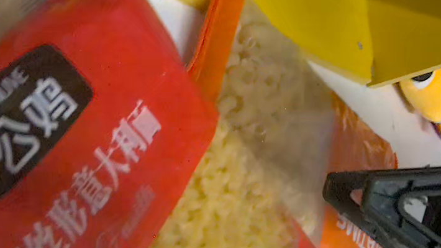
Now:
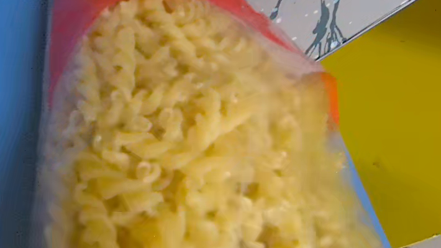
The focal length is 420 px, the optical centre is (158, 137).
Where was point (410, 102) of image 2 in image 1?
out of view
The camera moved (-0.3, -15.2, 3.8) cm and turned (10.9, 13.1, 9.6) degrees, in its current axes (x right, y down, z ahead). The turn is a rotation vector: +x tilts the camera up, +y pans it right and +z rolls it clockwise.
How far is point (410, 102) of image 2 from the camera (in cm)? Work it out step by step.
In image 1: out of view, so can't triangulate
Depth ≈ 40.6 cm
